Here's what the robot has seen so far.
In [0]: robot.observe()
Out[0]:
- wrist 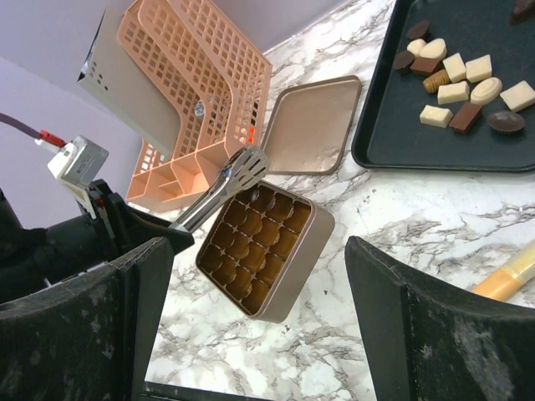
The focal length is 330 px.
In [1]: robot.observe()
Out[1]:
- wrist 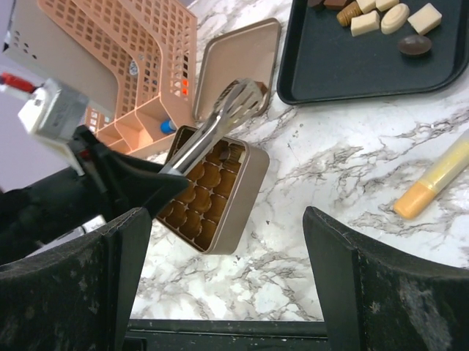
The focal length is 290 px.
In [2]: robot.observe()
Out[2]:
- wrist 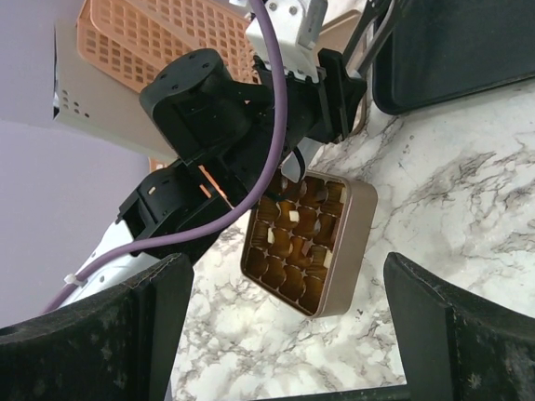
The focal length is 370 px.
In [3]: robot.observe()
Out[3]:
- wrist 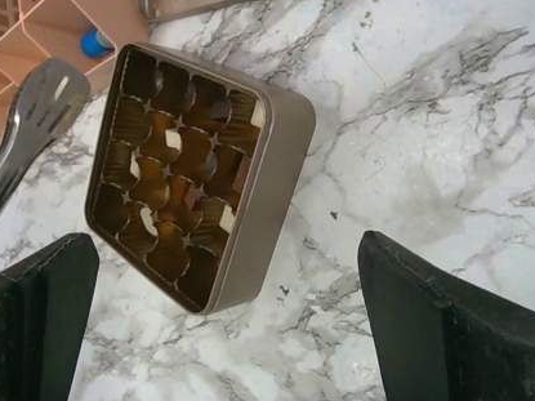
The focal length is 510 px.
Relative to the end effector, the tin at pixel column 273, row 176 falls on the right.
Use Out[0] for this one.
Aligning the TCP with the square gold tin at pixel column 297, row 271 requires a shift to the right.
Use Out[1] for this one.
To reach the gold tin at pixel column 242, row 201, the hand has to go right.
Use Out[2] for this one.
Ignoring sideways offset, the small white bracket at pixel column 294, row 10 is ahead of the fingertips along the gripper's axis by 21.7 centimeters.
